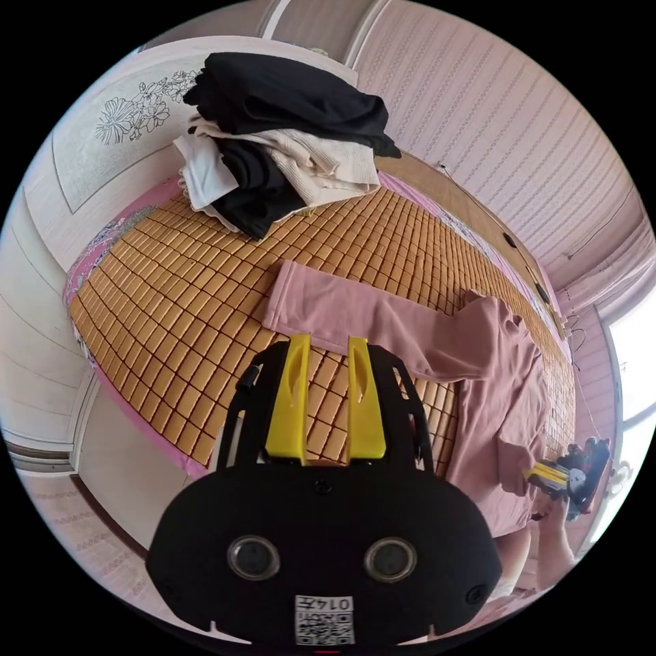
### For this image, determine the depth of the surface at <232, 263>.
It's roughly 11 in from the lens.

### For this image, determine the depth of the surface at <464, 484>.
It's roughly 9 in from the lens.

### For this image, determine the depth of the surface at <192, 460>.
It's roughly 7 in from the lens.

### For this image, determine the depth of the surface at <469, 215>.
It's roughly 29 in from the lens.

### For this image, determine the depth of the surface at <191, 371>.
It's roughly 8 in from the lens.

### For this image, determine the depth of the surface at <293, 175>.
It's roughly 7 in from the lens.

